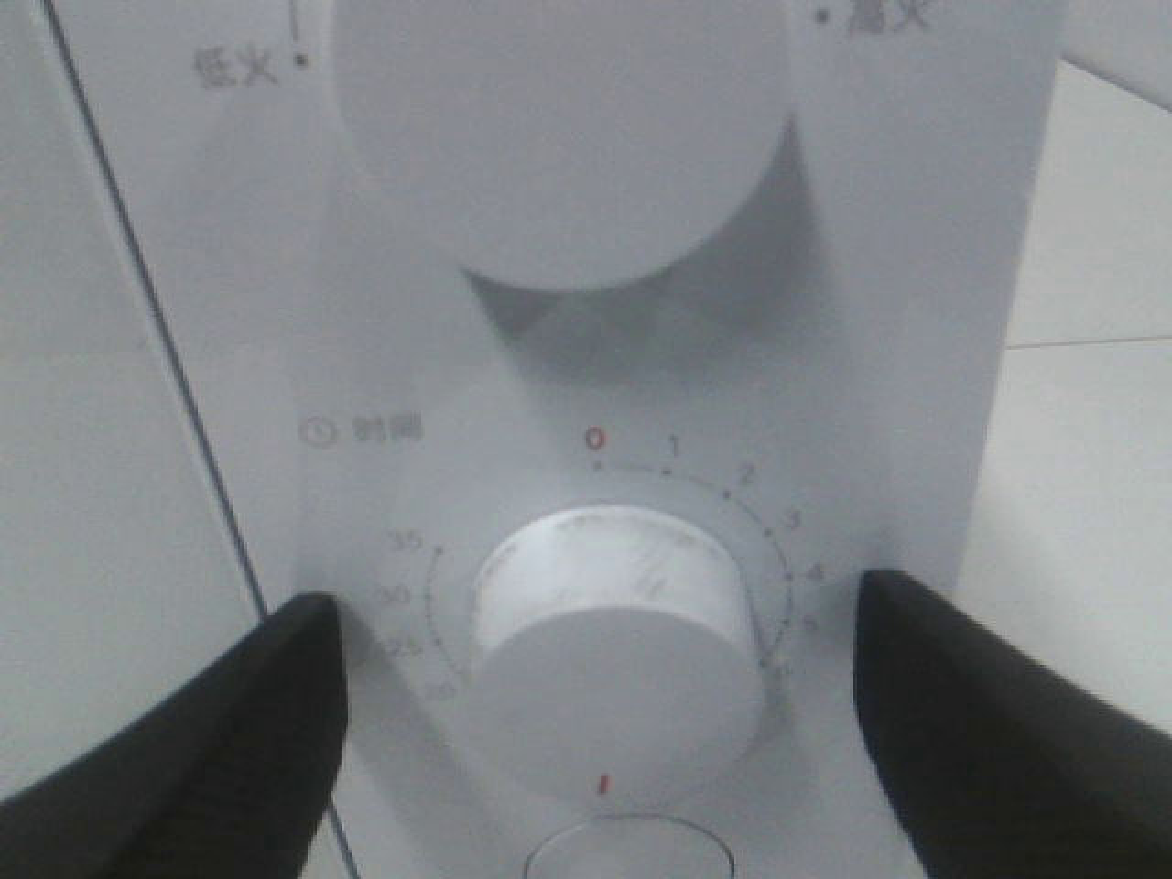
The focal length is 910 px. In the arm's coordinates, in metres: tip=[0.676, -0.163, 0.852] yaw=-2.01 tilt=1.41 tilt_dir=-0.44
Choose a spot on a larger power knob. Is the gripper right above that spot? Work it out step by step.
Larger power knob: pixel (559, 129)
Spot straight below the gripper: (587, 645)
Error right in the image ≈ -0.004 m
Error up in the image ≈ -0.013 m (as if seen from straight overhead; perspective puts the point's pixel above the landing spot)
Image right, in the arm's axes = (cos(yaw), sin(yaw)) = (cos(-2.01), sin(-2.01)) = (-0.425, -0.905)
Image up, in the arm's axes = (-sin(yaw), cos(yaw)) = (0.905, -0.425)
Move = error right · image right + error up · image up = -0.004 · (-0.425, -0.905) + (-0.013) · (0.905, -0.425) = (-0.010, 0.009) m
Target = tip + move = (0.676, -0.163) + (-0.010, 0.009) = (0.666, -0.154) m
Distance to move = √((-0.010)² + 0.009²) = 0.013 m
Lined up (within 0.02 m)? 0.013 < 0.02, so yes
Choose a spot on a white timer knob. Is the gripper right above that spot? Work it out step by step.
White timer knob: pixel (614, 661)
Spot straight below the gripper: (587, 645)
Error right in the image ≈ 0.003 m
Error up in the image ≈ -0.012 m
Image right, in the arm's axes = (cos(yaw), sin(yaw)) = (cos(-2.01), sin(-2.01)) = (-0.425, -0.905)
Image up, in the arm's axes = (-sin(yaw), cos(yaw)) = (0.905, -0.425)
Move = error right · image right + error up · image up = 0.003 · (-0.425, -0.905) + (-0.012) · (0.905, -0.425) = (-0.012, 0.002) m
Target = tip + move = (0.676, -0.163) + (-0.012, 0.002) = (0.664, -0.161) m
Distance to move = √((-0.012)² + 0.002²) = 0.012 m
Lined up (within 0.02 m)? 0.012 < 0.02, so yes
